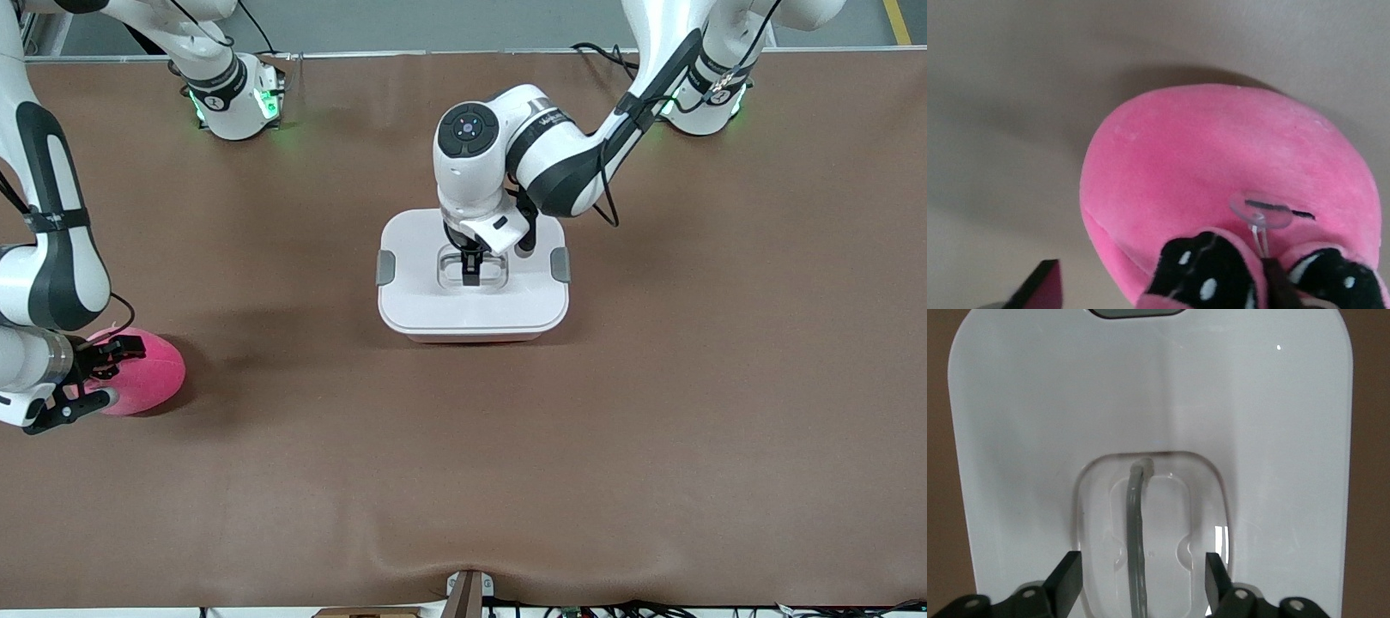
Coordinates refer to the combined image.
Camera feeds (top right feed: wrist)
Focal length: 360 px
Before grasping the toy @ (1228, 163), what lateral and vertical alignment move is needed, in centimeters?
right 3.5 cm and up 4.2 cm

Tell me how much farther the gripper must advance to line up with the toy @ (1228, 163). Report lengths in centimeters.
approx. 3.0 cm

